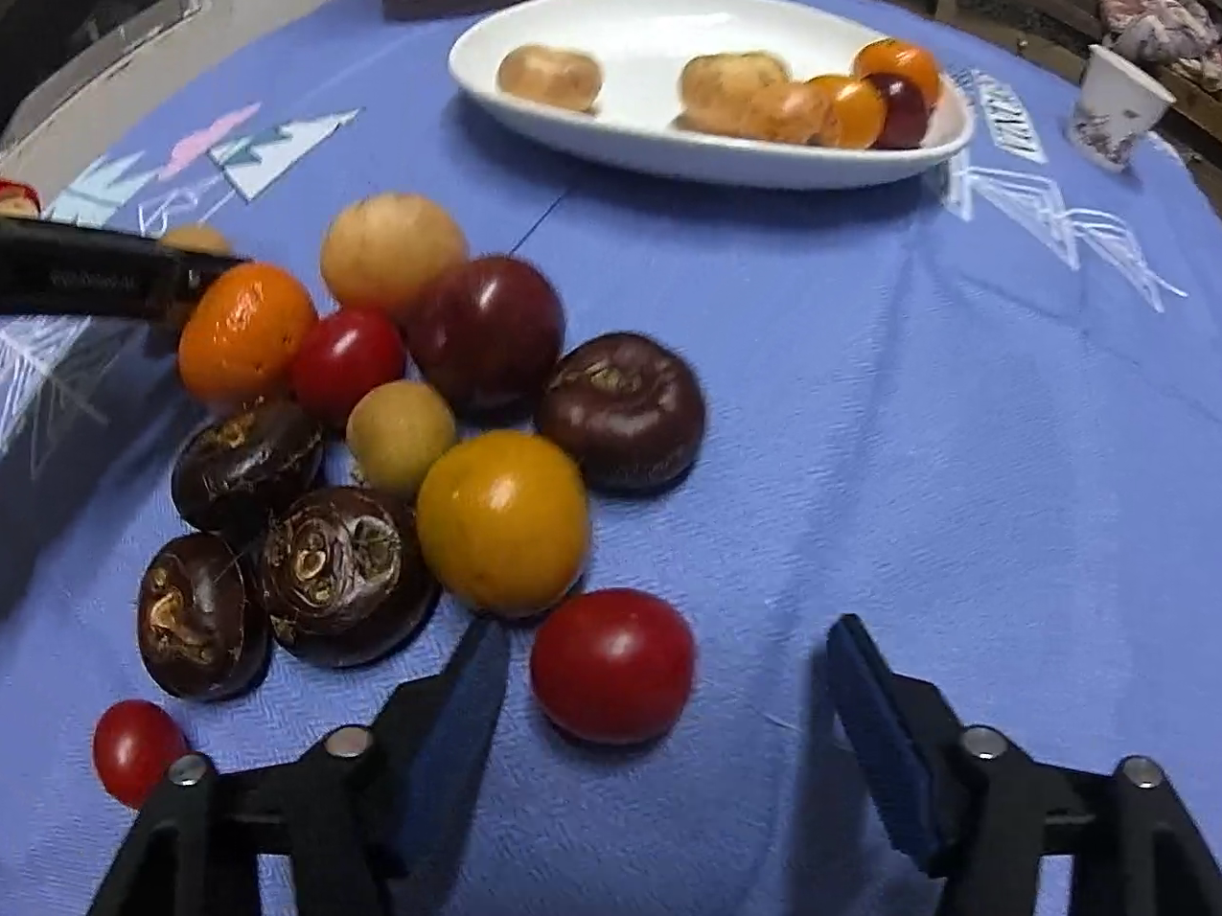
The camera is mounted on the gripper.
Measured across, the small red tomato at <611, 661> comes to 3.0 cm.
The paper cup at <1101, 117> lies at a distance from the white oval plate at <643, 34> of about 32.8 cm.
